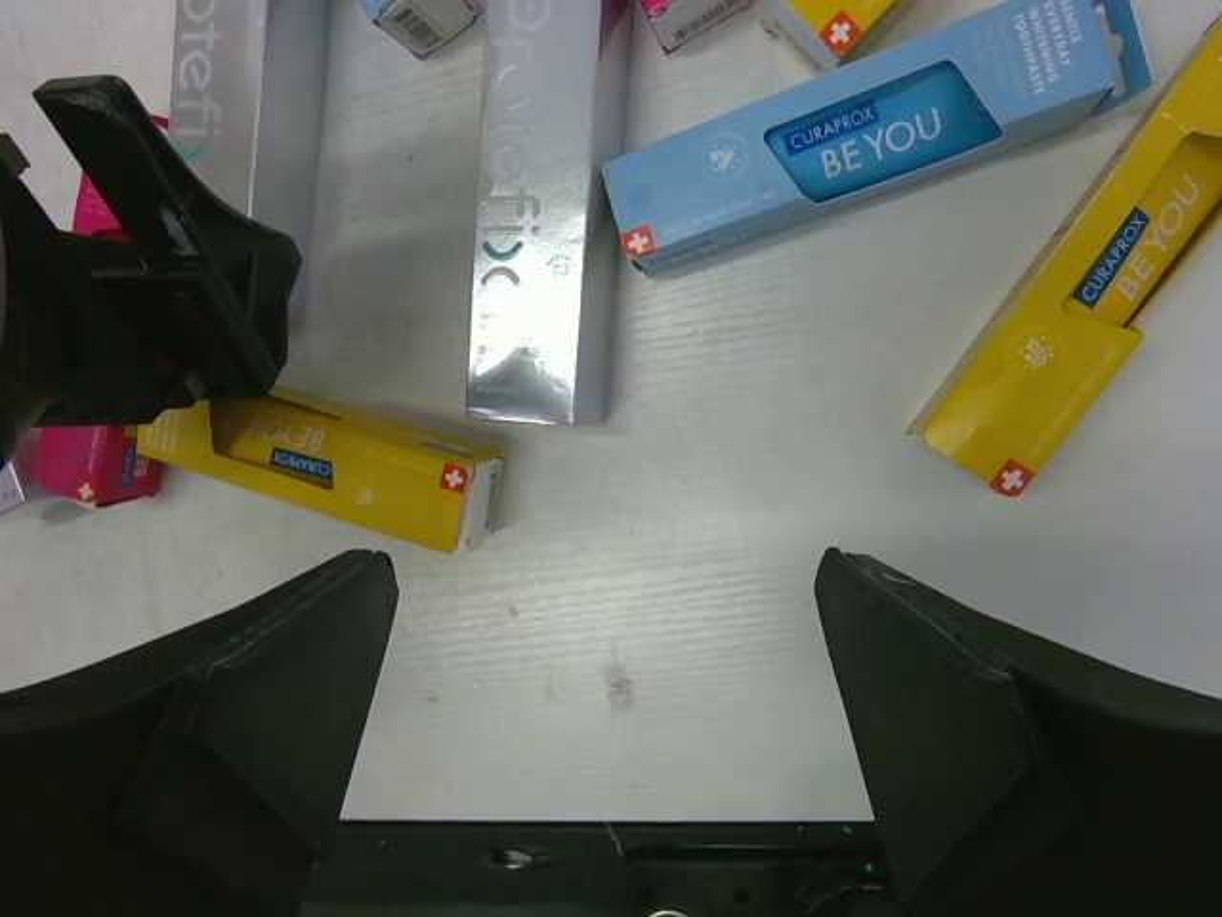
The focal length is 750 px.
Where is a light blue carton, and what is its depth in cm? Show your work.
Pixel: (1020, 71)
Endpoints: (854, 64), (899, 187)
Apparent size = √((899 - 854)² + (187 - 64)²) = 131 px
Real size ≈ 4.3 cm
Distance from the camera = focal length · real size / apparent size = 750 · 4.3 / 131 = 24.6 cm
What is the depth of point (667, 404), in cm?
29.6
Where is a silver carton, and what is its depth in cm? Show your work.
Pixel: (554, 52)
Endpoints: (478, 206), (608, 213)
Apparent size = √((608 - 478)² + (213 - 206)²) = 130 px
Real size ≈ 4.7 cm
Distance from the camera = focal length · real size / apparent size = 750 · 4.7 / 130 = 27.1 cm
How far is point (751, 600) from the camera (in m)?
0.293
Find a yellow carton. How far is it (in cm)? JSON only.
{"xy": [422, 488], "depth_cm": 28.5}
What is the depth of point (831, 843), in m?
0.289
